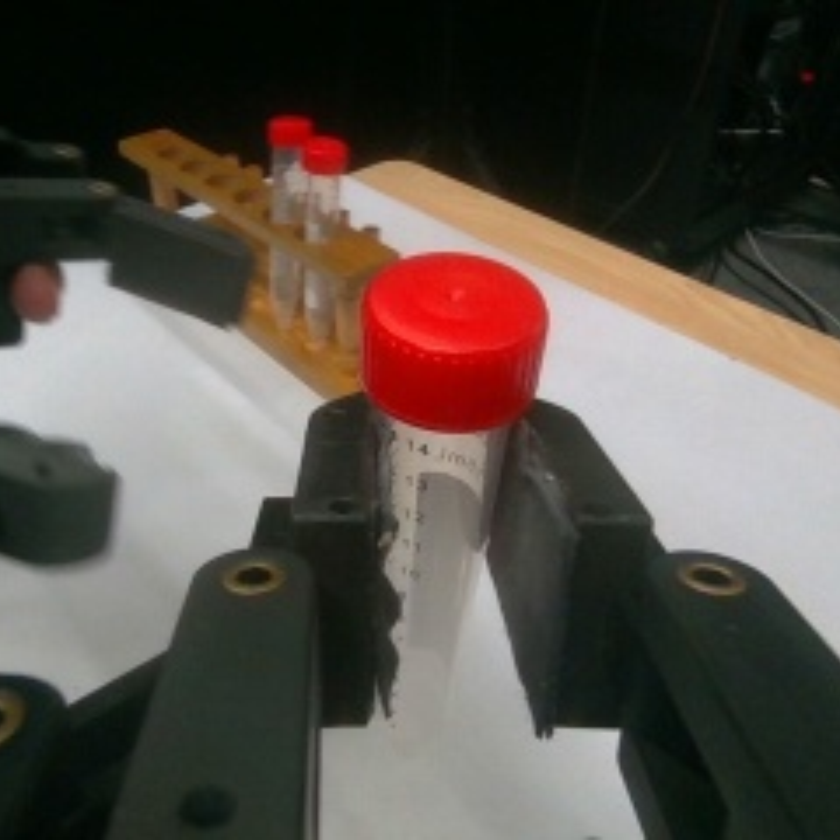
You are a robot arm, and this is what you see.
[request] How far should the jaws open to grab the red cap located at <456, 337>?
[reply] 18 millimeters.
